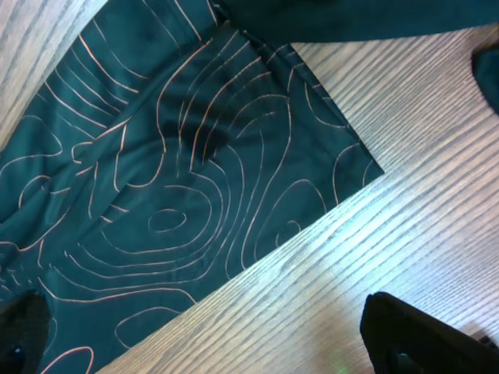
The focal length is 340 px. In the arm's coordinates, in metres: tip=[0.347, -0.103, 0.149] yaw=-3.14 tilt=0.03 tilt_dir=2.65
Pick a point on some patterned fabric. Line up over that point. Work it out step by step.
Patterned fabric: at (185, 151)
Going straight down, the gripper lands at: (201, 146)
Error right in the image ≈ -0.011 m
Error up in the image ≈ -0.003 m
Image right, in the arm's axes = (cos(yaw), sin(yaw)) = (cos(-3.14), sin(-3.14)) = (-1.000, -0.002)
Image up, in the arm's axes = (-sin(yaw), cos(yaw)) = (0.002, -1.000)
Move = error right × image right + error up × image up = -0.011 × (-1.000, -0.002) + (-0.003) × (0.002, -1.000) = (0.011, 0.003) m
New position = tip + move = (0.347, -0.103) + (0.011, 0.003) = (0.358, -0.100) m
Length of the move = √(0.011² + 0.003²) = 0.011 m
Lined up to begin with (within 0.02 m)? 0.011 < 0.02, so yes
